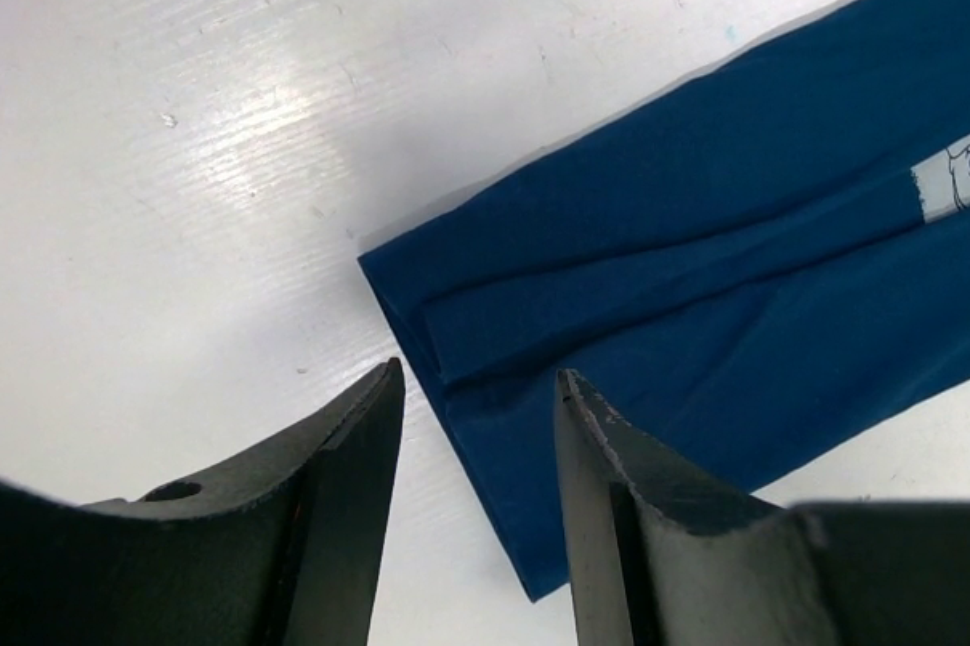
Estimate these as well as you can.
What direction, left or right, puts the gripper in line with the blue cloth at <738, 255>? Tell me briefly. Compared with the jaws, the blue cloth at <738, 255> is off to the right.
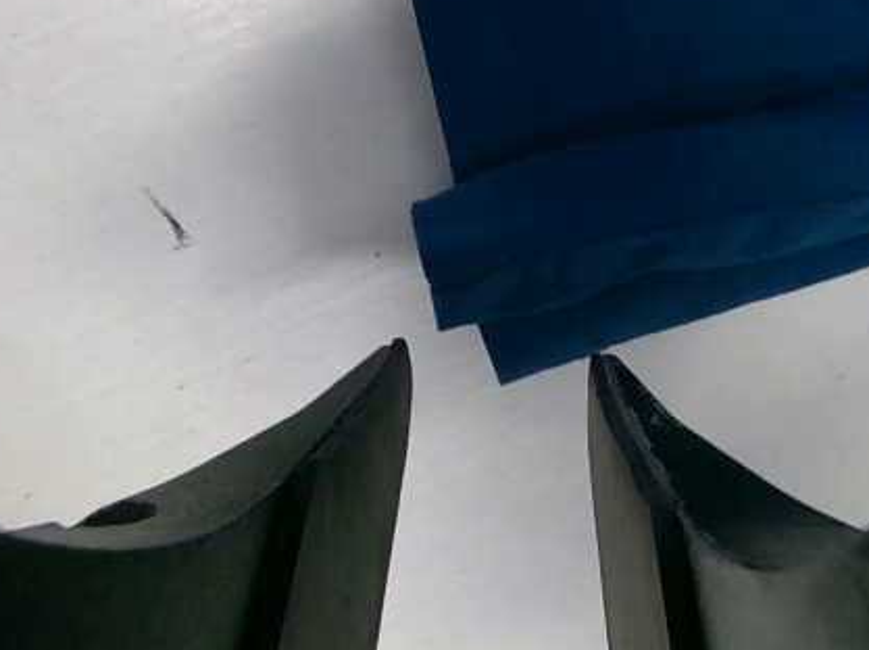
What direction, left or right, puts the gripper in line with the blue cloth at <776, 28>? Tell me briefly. Compared with the jaws, the blue cloth at <776, 28> is off to the right.
